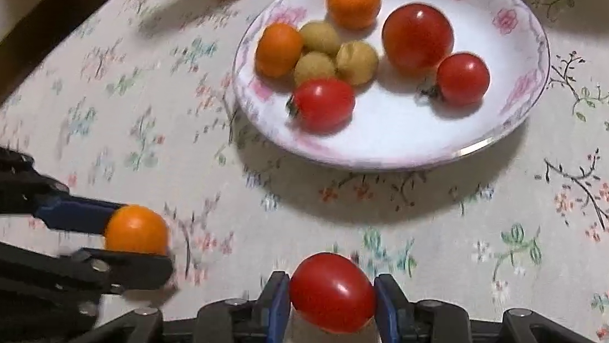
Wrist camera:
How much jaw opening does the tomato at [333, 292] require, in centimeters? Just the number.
3.0
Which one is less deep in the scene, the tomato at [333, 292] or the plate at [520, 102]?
tomato
